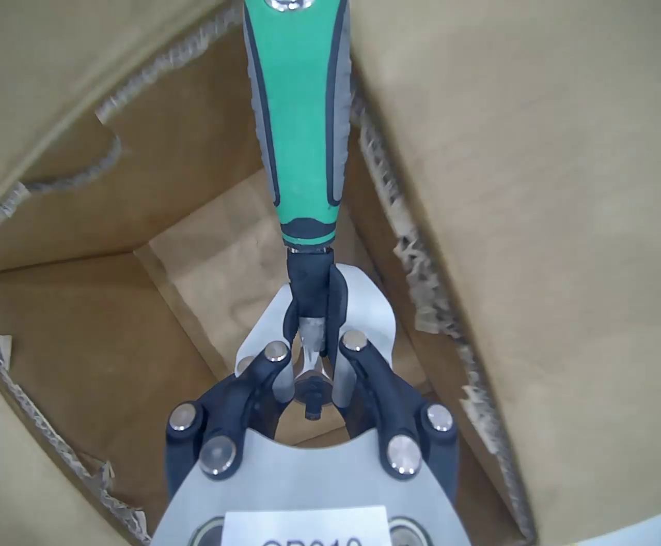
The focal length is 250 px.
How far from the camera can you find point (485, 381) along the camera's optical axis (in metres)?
0.104

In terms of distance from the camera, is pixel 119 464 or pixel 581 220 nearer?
pixel 581 220

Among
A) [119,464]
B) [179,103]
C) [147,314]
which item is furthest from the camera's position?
[147,314]

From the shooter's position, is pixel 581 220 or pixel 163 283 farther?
pixel 163 283

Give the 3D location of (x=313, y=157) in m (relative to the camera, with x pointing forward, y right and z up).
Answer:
(0.076, -0.003, 0.032)

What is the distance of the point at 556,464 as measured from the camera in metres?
0.105

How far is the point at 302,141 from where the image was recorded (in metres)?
0.072

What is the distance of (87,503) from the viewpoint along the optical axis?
0.419 ft

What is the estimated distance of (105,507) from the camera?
0.441 feet

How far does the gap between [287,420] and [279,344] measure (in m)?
0.252

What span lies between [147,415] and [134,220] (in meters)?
0.154

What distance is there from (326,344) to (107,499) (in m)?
0.175

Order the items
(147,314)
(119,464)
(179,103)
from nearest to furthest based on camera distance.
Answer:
(179,103)
(119,464)
(147,314)

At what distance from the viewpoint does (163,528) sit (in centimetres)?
4.3

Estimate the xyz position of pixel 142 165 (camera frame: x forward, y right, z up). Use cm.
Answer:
(12.7, -9.4, 5.2)

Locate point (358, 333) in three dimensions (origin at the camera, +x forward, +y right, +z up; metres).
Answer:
(0.087, 0.012, -0.024)

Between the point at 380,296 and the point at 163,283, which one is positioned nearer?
the point at 380,296

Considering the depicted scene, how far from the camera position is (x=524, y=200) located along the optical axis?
0.082 meters

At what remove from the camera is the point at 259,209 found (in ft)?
0.792

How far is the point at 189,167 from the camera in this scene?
0.156 metres

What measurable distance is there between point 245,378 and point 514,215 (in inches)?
4.13

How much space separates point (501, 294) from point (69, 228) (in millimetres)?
229

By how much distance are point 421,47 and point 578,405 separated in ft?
0.507
